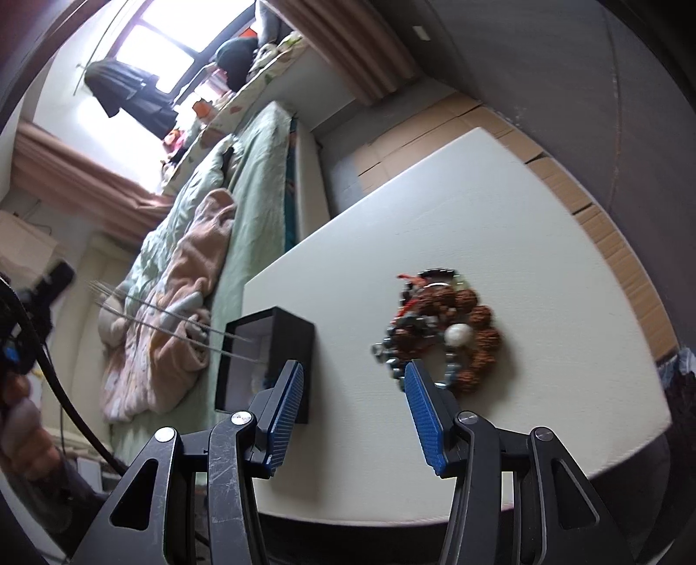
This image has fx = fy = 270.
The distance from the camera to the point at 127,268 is 1793 millimeters.
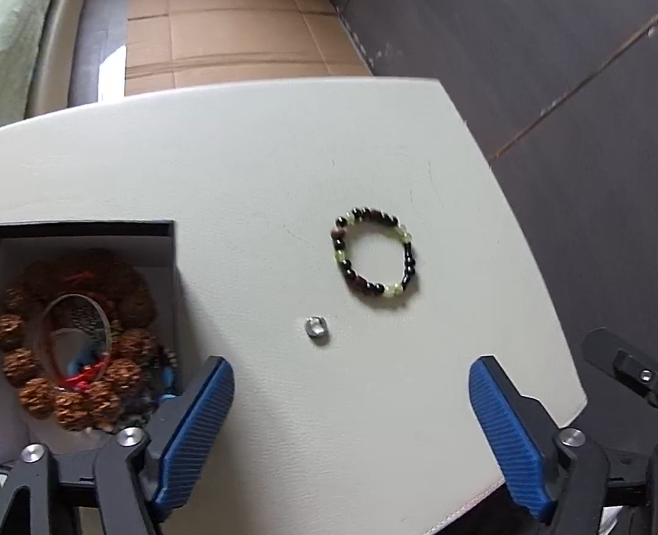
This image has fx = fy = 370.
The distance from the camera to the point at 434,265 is 268 millimeters.
